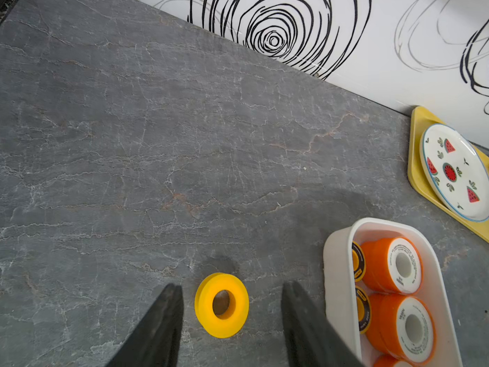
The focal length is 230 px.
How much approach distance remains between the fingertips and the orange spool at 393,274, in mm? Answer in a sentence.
Ignoring sideways offset, the orange spool at 393,274 is ahead of the fingertips along the tool axis by 156 mm.
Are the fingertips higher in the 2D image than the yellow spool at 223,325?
Yes.
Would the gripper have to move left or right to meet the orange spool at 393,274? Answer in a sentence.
With the gripper as reference, the orange spool at 393,274 sits to the right.
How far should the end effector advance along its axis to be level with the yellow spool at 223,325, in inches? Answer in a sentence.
Along where the gripper points, the separation between its tips and the yellow spool at 223,325 is 3.4 in.
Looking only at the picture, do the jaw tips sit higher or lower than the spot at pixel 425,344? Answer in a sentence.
The jaw tips are higher in the picture.
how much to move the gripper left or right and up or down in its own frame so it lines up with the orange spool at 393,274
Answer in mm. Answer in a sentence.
The alignment correction needed for the orange spool at 393,274 in the gripper's own frame is 221 mm to the right and 187 mm down.
